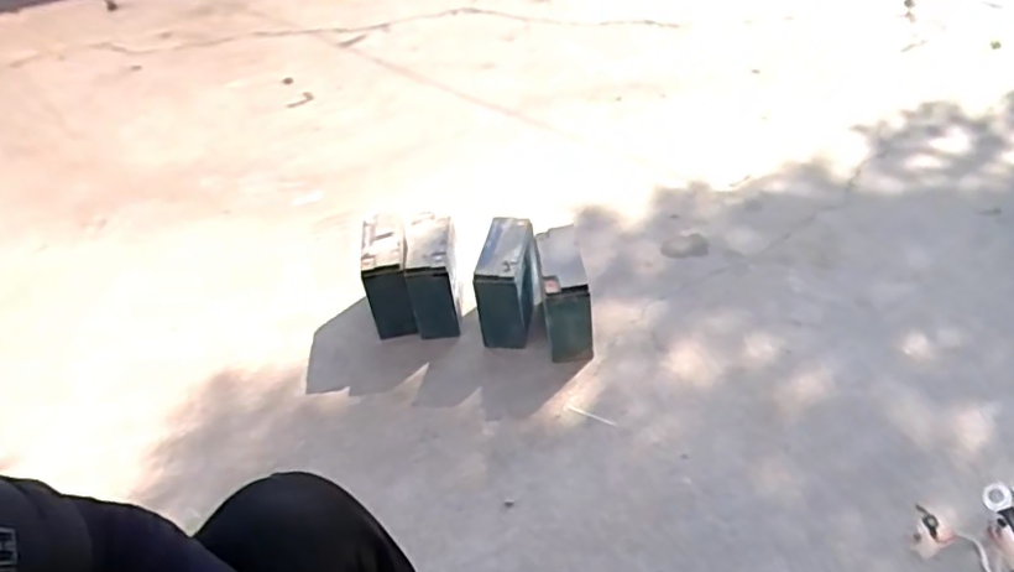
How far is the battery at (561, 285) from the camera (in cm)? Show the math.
Edge pixels: (557, 227), (575, 361)
Physical size: about 24.5 cm
Apparent size = sqrt((575 - 557)^2 + (361 - 227)^2) = 135 px
Focal length: about 690 px
Distance = focal length * physical size / apparent size = 690 * 24.5 / 135 = 125.2 cm
